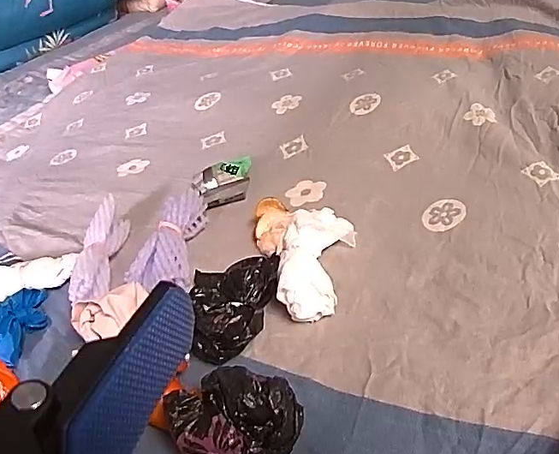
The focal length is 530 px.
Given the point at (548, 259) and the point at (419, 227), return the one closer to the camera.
the point at (548, 259)

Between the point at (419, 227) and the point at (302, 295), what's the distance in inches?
5.7 inches

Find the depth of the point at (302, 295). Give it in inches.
16.1 inches

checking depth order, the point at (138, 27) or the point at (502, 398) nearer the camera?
the point at (502, 398)

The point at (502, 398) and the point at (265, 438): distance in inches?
5.9 inches

